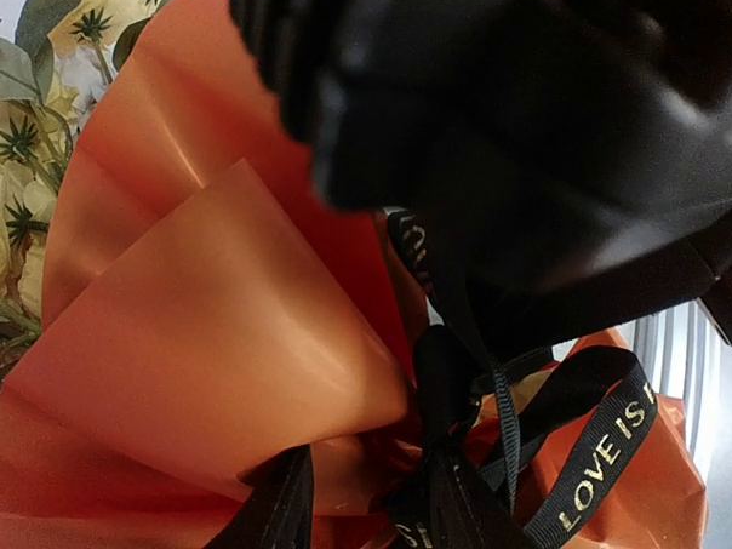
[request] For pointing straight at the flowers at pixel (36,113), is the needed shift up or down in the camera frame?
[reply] Up
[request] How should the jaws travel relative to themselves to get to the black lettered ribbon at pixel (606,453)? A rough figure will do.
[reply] Right: 75 mm, then down: 21 mm, then forward: 9 mm
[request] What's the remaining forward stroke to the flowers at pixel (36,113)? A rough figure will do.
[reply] Roughly 71 mm
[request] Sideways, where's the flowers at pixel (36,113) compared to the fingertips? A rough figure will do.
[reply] Left: 139 mm
